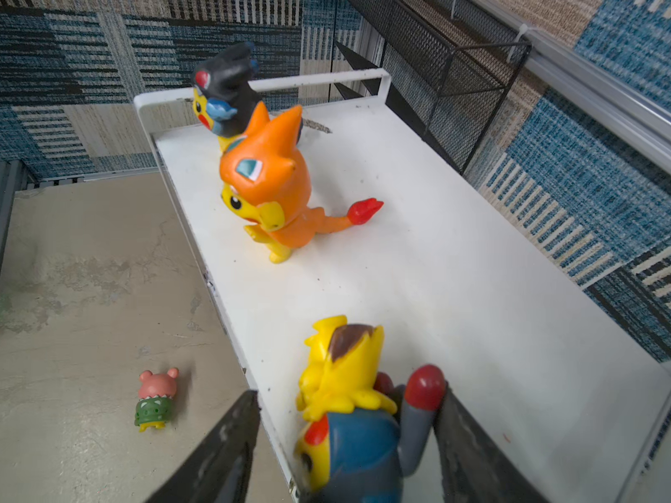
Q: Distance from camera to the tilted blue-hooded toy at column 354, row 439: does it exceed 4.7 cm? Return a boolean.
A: true
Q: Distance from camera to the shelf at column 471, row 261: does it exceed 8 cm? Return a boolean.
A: true
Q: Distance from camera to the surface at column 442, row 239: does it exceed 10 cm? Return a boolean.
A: true
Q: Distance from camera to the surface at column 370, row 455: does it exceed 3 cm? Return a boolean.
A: true
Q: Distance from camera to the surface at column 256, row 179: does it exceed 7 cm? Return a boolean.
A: true
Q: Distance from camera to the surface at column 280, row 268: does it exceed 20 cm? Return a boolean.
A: false
